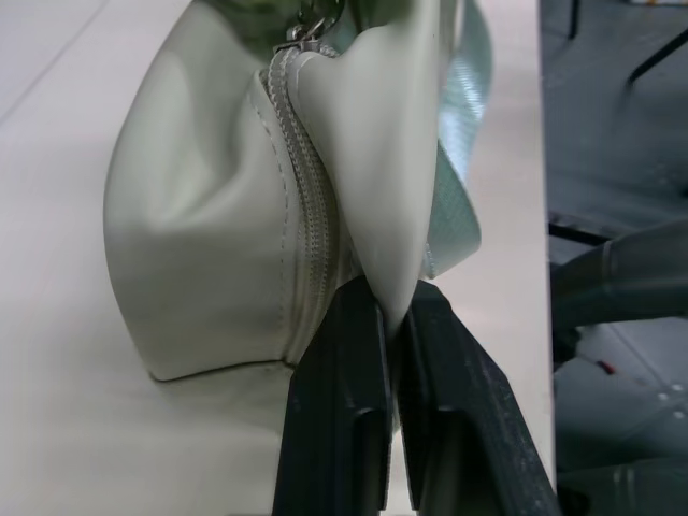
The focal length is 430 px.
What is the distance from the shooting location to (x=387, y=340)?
74 millimetres

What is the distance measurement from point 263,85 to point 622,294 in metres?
0.508

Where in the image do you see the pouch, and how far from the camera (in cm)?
(205, 215), 9.2 cm

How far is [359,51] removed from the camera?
88 millimetres

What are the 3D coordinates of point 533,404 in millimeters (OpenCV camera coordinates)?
(89, 68, 196)

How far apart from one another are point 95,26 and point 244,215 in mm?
380

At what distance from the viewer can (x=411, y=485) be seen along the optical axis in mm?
72

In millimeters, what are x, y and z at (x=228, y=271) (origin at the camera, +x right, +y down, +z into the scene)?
(-27, 3, 99)

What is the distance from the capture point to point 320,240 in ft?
0.311

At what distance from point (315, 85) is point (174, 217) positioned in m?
0.042

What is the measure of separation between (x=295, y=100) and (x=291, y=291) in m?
0.044

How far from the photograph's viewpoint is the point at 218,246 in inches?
3.72

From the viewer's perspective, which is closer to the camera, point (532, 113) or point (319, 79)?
point (319, 79)

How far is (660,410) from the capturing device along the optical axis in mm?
840

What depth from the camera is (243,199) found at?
3.69 inches

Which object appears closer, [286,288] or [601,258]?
[286,288]

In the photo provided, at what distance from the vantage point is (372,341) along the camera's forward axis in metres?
0.065
